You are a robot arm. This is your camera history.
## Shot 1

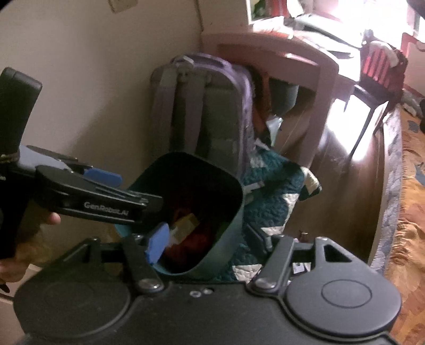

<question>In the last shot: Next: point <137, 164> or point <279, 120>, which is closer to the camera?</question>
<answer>point <137, 164></answer>
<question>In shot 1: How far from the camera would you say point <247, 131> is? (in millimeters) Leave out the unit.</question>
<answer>530</answer>
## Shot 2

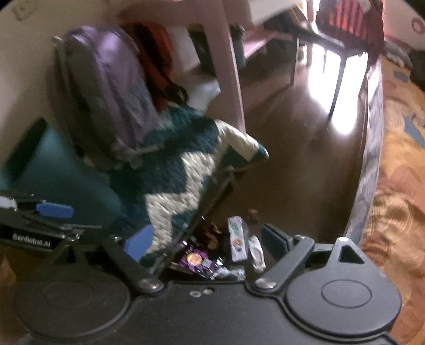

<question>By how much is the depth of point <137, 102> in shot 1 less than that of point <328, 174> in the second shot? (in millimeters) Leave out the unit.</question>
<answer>229</answer>
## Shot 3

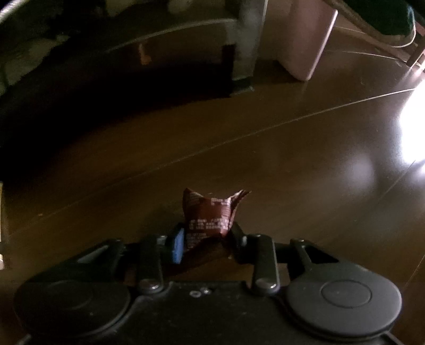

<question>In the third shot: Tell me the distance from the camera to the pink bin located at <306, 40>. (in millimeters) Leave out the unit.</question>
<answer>187</answer>
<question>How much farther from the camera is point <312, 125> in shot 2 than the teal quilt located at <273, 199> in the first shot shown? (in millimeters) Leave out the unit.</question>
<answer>295</answer>
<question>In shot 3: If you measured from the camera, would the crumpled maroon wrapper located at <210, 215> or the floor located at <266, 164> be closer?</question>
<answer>crumpled maroon wrapper</answer>
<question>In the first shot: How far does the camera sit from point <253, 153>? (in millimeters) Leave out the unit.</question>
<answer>740</answer>
